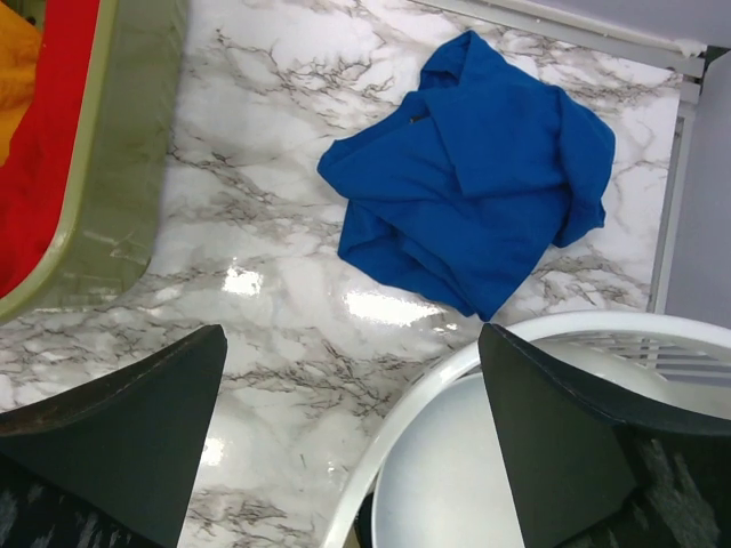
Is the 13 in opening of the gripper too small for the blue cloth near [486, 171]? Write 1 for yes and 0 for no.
0

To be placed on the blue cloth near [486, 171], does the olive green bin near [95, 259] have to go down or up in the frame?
Up

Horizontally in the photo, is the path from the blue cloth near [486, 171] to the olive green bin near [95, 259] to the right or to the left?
Left

